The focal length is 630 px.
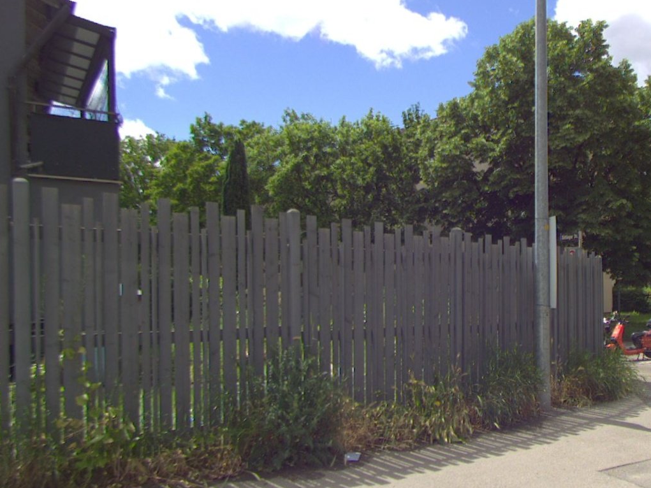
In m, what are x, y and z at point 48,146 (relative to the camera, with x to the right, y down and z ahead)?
(-4.30, -1.45, 11.01)

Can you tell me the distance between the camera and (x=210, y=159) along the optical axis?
4465 cm

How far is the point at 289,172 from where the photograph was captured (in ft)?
137

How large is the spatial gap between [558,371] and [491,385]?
1639 millimetres

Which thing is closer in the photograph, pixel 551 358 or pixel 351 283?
pixel 351 283

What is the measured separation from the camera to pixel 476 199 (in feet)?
99.4

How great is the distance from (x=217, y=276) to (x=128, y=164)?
5582 centimetres

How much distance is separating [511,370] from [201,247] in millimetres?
3420

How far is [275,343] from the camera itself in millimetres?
5116

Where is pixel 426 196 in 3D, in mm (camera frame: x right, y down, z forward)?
(5052, -2275, 31352)

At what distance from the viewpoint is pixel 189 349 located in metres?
4.82

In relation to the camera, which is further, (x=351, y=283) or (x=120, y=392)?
(x=351, y=283)

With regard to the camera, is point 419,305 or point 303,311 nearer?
point 303,311

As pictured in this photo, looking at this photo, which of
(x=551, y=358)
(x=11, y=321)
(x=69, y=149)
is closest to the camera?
(x=11, y=321)

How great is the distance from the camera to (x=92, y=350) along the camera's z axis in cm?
445

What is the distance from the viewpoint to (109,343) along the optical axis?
4.57 m

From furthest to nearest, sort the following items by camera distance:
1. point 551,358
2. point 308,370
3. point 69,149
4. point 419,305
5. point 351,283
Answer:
point 69,149, point 551,358, point 419,305, point 351,283, point 308,370

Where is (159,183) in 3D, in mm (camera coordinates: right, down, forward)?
(-11210, -3922, 46561)

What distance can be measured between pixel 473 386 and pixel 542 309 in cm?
127

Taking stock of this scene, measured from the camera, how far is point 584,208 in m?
24.7

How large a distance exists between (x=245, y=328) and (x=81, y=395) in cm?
120

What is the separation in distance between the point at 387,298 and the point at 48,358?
2.72m

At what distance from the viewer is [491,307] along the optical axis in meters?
6.65
